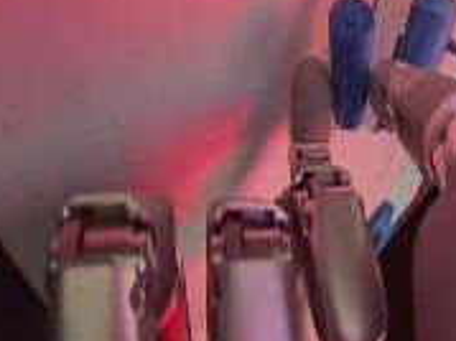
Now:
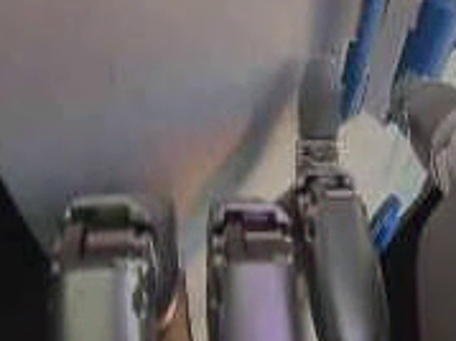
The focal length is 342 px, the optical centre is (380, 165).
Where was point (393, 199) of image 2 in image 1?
[388, 205]
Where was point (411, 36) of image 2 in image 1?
[401, 40]
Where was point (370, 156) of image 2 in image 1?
[363, 164]
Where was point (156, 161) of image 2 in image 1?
[145, 166]
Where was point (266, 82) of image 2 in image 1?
[256, 86]
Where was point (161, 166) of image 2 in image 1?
[150, 171]
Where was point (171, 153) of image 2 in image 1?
[161, 158]
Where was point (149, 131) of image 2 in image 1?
[137, 136]
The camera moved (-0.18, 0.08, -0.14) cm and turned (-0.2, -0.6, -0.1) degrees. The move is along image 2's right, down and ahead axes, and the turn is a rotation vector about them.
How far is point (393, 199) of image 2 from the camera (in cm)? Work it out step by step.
In image 1: (388, 205)
Lens distortion: too large to triangulate
Estimated depth: about 35.7 cm
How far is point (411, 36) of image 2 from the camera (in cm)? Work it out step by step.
In image 1: (401, 40)
Lens distortion: too large to triangulate
Estimated depth: about 15.6 cm
